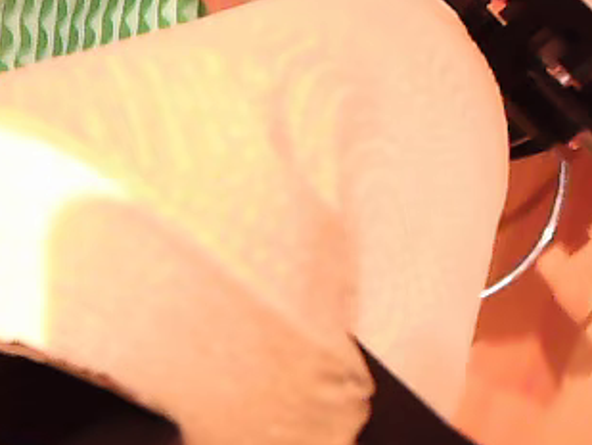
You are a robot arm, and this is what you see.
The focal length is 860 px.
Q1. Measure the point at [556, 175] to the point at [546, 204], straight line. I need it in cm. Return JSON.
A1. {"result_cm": 1.6}

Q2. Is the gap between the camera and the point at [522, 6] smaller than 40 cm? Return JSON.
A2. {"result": true}

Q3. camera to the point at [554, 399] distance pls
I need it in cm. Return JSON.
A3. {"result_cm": 44.2}

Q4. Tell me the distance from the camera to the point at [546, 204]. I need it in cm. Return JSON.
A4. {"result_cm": 46.2}

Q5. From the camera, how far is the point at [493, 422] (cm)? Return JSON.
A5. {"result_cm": 44.5}

